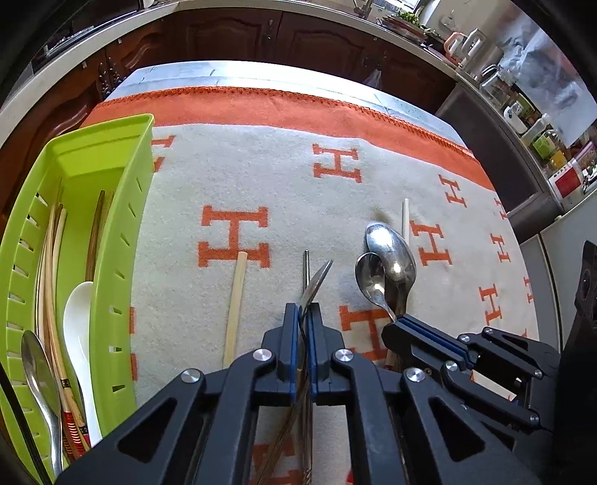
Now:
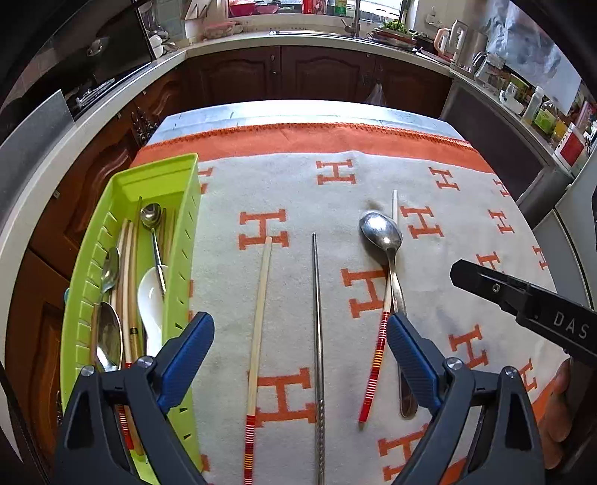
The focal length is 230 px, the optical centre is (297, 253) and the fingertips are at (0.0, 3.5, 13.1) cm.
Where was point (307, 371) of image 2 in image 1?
[290, 439]
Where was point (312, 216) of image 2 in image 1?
[304, 223]
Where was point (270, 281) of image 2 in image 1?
[242, 320]
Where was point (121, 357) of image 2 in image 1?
[60, 409]
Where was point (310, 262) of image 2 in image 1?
[298, 295]
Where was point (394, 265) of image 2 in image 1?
[405, 305]
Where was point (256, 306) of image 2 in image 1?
[223, 357]
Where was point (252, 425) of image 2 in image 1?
out of view
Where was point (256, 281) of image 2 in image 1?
[222, 320]
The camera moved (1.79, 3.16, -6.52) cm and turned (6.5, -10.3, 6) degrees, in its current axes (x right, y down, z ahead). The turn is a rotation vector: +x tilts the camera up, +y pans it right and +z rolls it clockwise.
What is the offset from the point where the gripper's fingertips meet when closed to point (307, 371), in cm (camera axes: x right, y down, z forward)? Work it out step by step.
In image 1: (290, 439)
Lens distortion: too large to triangulate
Estimated depth: about 15.2 cm
Right of the camera: about 0.8 cm
Down from the camera: about 8.6 cm
From the fingertips = (right, down, depth) - fingertips = (0.8, 8.6, 15.2) - (0.0, 3.5, 13.1) = (0.8, 5.1, 2.1) cm
Is that point where the fingertips would close? no
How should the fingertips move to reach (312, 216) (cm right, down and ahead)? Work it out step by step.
In image 1: (304, 223)
Lens distortion: small
Without the rotation = (304, 223) rotated by (-6.5, 10.3, -6) degrees = (344, 246)
Disparity in x = 344 - 312 = 32 px
Pixels from centre = 344 - 297 = 47 px
Depth = (focal length * move right - pixels from centre * move ahead) / disparity = (230 * 1.79 - 47 * (-6.52)) / 32 = (411.7 - (-306.44)) / 32 = 718.14 / 32 = 22.4 cm
Right of the camera = (x - centre x) * depth / focal length = (312 - 297) * 22.4 / 230 = 1.5 cm
Down from the camera = (y - centre y) * depth / focal length = (216 - 253) * 22.4 / 230 = -3.6 cm
From the fingertips = (right, down, depth) - fingertips = (1.5, -3.6, 22.4) - (0.0, 3.5, 13.1) = (1.5, -7.1, 9.3) cm
Is that point where the fingertips would close? no
